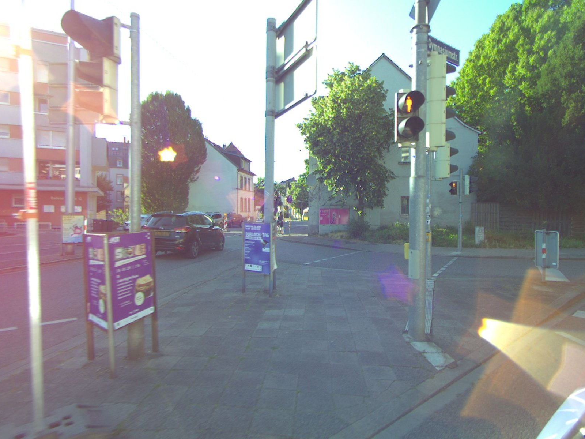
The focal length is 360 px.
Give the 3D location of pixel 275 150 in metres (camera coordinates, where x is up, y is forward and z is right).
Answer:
(1.21, 6.64, -0.31)

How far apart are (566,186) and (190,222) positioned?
59.7ft

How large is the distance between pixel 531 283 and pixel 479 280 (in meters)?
0.92

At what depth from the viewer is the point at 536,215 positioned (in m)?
20.2

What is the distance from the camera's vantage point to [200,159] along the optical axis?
46780 millimetres

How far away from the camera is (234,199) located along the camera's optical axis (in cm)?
5101

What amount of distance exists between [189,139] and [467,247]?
35.4 m

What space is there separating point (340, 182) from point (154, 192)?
29.6m

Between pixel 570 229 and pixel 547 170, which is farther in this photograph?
pixel 570 229

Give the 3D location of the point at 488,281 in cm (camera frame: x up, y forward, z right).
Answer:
(-123, 757, 405)

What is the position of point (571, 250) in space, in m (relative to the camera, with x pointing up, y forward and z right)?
(-1.19, 14.39, 10.98)

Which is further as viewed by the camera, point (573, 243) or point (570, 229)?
point (570, 229)

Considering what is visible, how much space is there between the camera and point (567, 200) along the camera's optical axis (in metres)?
18.1

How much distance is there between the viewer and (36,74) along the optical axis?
2.03 meters

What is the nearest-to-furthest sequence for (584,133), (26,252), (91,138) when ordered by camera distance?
(26,252), (584,133), (91,138)

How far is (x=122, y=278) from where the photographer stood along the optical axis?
8.35 meters

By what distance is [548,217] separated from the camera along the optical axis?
1975 cm

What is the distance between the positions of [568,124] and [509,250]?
26.9 ft

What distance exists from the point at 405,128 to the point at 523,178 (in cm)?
1827

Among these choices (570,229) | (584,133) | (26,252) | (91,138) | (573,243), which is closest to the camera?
(26,252)

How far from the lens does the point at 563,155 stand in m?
18.5

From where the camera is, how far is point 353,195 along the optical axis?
80.0 feet

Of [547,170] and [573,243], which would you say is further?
[547,170]
